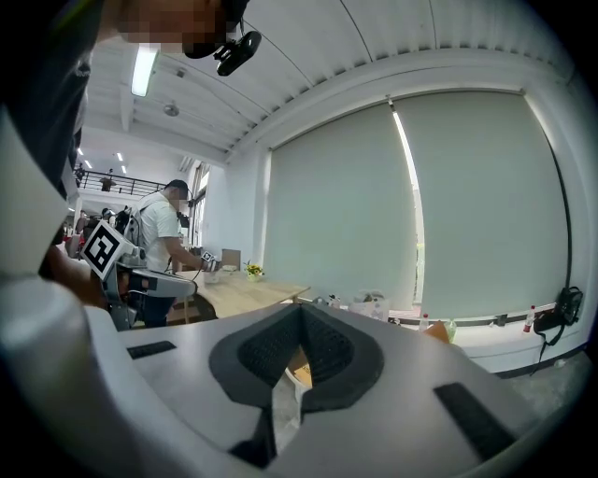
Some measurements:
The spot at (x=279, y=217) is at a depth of 6.0 ft.
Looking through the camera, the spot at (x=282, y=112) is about 5.0 ft away.
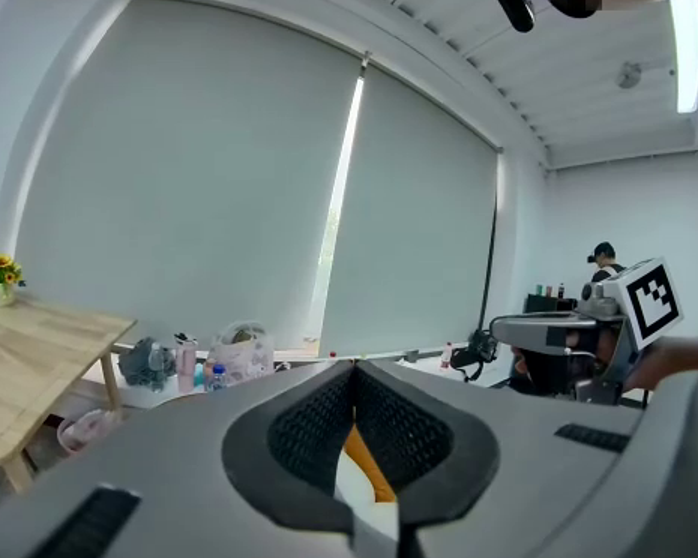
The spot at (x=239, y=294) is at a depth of 3.7 ft.
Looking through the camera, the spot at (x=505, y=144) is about 6.3 ft away.
